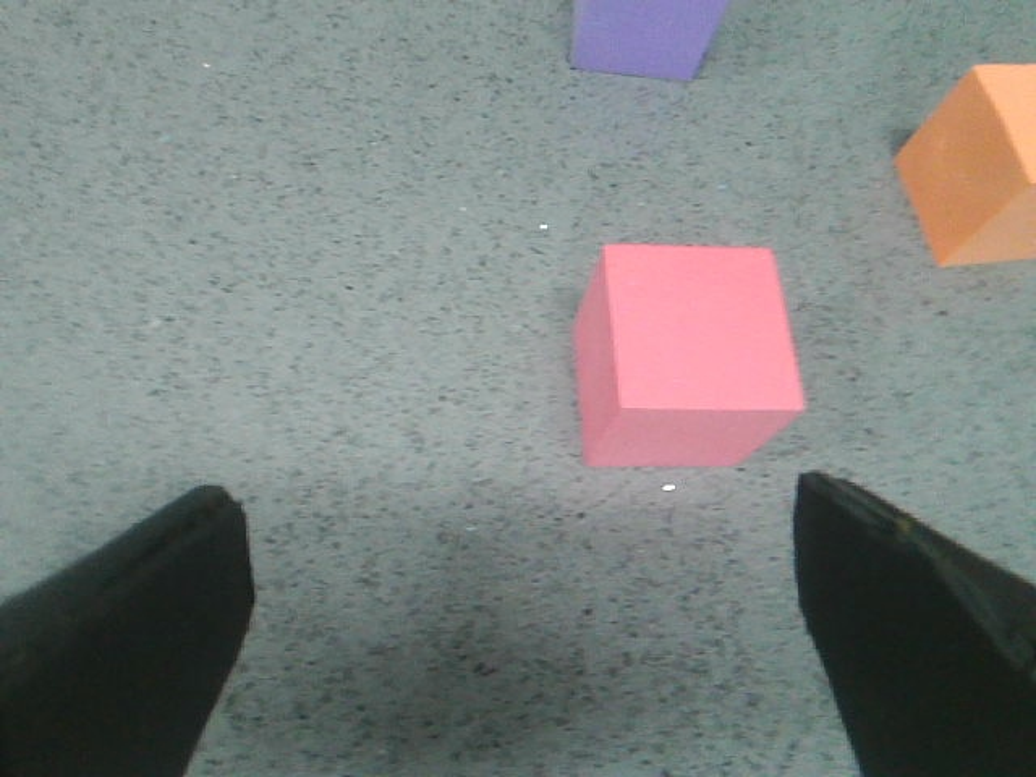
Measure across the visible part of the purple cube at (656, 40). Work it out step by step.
True size: about 6.3 cm
Edge pixels: (572, 40), (711, 40)
Size in the image = 711 - 572 = 139 px
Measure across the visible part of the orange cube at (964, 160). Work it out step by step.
True size: about 8.1 cm
Edge pixels: (964, 73), (964, 264)
Size in the image = 264 - 73 = 191 px
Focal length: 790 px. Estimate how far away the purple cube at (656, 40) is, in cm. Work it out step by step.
Distance = focal length * true size / size in the image = 790 * 6.3 / 139 = 35.8 cm
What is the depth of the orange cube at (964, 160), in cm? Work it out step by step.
Distance = focal length * true size / size in the image = 790 * 8.1 / 191 = 33.5 cm
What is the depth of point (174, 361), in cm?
29.5
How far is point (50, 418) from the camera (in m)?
0.281
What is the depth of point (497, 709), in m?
0.257
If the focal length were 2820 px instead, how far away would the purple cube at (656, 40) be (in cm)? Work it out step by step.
Distance = focal length * true size / size in the image = 2820 * 6.3 / 139 = 127.8 cm
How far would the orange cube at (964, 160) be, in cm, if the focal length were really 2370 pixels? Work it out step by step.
Distance = focal length * true size / size in the image = 2370 * 8.1 / 191 = 100.5 cm
